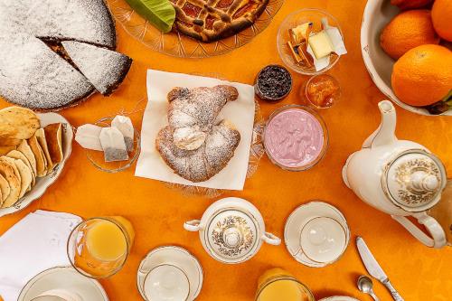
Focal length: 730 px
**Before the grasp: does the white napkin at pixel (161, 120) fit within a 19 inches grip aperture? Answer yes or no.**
Yes

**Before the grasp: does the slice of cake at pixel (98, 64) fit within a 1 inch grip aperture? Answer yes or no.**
No

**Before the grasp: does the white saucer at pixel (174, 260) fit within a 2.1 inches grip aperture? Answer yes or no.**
No

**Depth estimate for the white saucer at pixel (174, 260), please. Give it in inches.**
50.8 inches

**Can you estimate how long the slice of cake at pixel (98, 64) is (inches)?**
4.9 inches

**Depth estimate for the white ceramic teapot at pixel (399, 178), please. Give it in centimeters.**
113.3 centimeters

